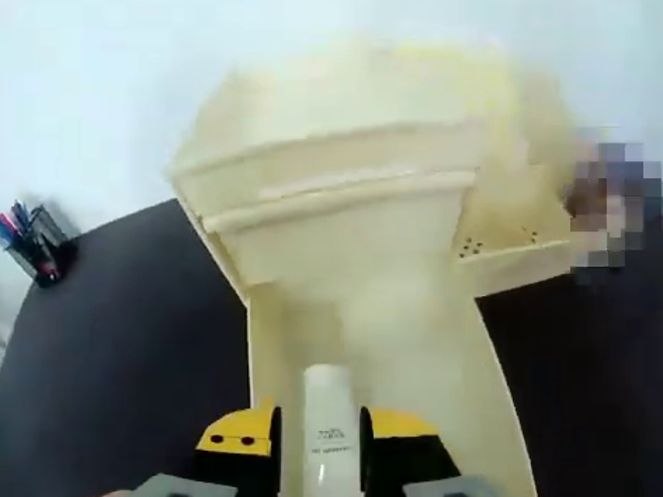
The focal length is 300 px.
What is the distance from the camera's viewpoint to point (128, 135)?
286 mm

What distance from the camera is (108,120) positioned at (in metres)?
0.263

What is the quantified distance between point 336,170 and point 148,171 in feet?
1.089

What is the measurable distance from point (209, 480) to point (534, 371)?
213mm

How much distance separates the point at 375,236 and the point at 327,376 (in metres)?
0.083

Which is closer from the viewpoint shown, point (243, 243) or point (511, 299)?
point (243, 243)

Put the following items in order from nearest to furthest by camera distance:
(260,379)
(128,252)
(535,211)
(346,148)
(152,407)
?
1. (346,148)
2. (260,379)
3. (152,407)
4. (535,211)
5. (128,252)

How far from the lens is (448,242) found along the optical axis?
0.165m

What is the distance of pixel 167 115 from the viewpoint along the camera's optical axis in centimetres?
28.6

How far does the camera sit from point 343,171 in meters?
0.119

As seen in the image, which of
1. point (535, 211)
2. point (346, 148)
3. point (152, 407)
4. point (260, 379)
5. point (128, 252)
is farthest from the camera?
point (128, 252)

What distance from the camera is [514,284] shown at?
20.8 centimetres

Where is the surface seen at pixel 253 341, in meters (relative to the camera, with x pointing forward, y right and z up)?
(0.150, -0.042, -0.050)

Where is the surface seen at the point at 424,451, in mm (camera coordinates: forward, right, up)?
(66, 27, -56)

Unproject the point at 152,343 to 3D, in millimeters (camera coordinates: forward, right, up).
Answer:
(217, -157, -81)

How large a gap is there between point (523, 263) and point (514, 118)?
14.1 centimetres

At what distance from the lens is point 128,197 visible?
350 mm

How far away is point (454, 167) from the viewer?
0.123 m

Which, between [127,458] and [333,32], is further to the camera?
[333,32]

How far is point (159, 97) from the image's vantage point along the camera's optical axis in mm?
266

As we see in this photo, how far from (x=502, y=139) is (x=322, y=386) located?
25.1 centimetres

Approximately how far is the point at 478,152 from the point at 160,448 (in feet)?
0.885

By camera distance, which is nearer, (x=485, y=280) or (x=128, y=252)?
(x=485, y=280)
